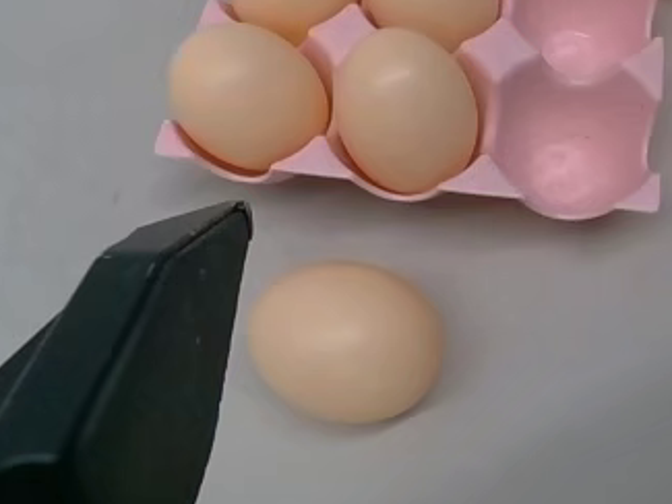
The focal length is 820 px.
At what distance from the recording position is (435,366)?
19.3cm

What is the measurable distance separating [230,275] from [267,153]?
12.6 cm

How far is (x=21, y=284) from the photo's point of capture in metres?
0.241

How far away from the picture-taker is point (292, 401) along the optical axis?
195mm

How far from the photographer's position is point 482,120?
22.1 centimetres

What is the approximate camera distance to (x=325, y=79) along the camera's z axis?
22.9 centimetres

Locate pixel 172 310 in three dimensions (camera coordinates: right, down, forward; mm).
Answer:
(-15, 5, 77)

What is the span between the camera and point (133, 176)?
0.828 feet

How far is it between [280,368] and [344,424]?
0.068ft

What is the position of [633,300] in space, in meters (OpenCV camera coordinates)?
(0.078, 0.013, 0.208)

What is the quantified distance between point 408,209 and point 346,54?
4.7cm

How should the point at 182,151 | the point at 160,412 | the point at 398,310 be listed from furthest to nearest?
the point at 182,151 → the point at 398,310 → the point at 160,412

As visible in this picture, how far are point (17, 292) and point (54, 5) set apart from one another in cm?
11.2

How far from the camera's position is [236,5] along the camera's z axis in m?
0.234

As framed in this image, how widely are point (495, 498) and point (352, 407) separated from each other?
0.040 m

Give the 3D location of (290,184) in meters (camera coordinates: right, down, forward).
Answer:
(-0.013, -0.020, 0.244)

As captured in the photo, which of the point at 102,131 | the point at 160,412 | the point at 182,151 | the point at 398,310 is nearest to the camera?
the point at 160,412

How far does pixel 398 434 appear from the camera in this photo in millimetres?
203

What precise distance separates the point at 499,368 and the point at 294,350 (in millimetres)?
54

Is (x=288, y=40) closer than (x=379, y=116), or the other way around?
(x=379, y=116)

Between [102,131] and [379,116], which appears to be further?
[102,131]

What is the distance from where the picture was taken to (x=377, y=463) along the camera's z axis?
20.0cm
